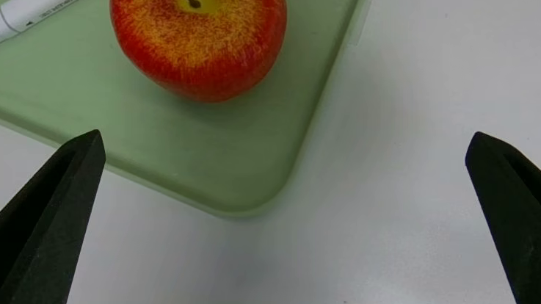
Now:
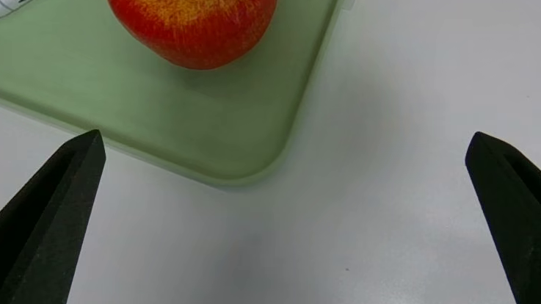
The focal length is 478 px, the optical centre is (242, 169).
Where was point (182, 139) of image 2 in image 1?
[186, 169]
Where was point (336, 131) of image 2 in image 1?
[339, 166]
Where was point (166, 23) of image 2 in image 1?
[175, 65]
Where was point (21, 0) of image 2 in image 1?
[29, 23]
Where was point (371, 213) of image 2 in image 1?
[371, 248]
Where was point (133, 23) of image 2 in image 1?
[141, 63]
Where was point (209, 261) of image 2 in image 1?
[210, 290]
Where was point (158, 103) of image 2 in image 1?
[163, 131]
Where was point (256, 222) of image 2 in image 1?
[258, 253]
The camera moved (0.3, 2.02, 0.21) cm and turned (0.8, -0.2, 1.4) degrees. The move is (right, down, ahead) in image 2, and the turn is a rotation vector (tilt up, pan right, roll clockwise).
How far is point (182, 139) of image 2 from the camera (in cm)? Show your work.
In image 1: (186, 169)
Lens distortion: small
With the camera's turn undone = (186, 169) rotated by (-0.8, 0.2, -1.4) degrees = (188, 177)
Shift in y = 177 − 139 = 38 px
Pixels from centre = 177 − 169 = 8 px
Depth = (focal length × move down − pixels from centre × move ahead) ÷ shift = (478 × 2.02 − 8 × 0.21) ÷ 38 = (965.56 − 1.68) ÷ 38 = 963.88 ÷ 38 = 25.4 cm
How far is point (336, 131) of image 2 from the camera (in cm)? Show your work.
In image 1: (339, 166)
Lens distortion: small
With the camera's turn undone = (339, 166) rotated by (-0.8, 0.2, -1.4) degrees = (341, 170)
Shift in y = 170 − 131 = 39 px
Pixels from centre = 170 − 169 = 1 px
Depth = (focal length × move down − pixels from centre × move ahead) ÷ shift = (478 × 2.02 − 1 × 0.21) ÷ 39 = (965.56 − 0.21) ÷ 39 = 965.35 ÷ 39 = 24.8 cm
